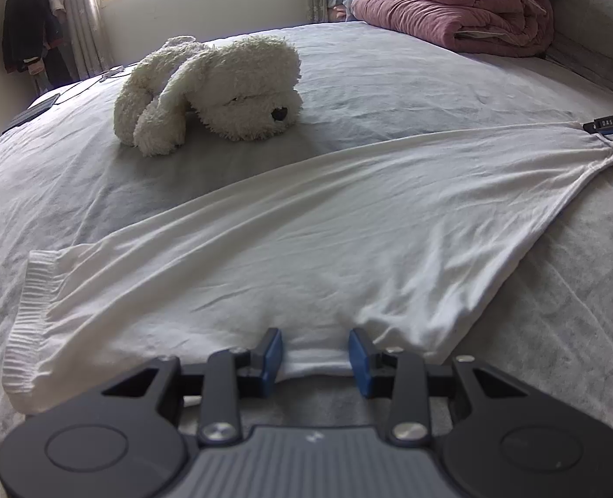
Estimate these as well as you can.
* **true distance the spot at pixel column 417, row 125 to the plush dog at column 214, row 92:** 0.223 m
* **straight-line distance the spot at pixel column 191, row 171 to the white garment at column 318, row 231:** 0.158 m
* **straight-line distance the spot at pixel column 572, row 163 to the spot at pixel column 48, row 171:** 0.709 m
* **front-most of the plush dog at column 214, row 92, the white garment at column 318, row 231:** the white garment
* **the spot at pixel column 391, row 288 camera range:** 0.174 m
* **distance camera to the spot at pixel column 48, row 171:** 0.377 m
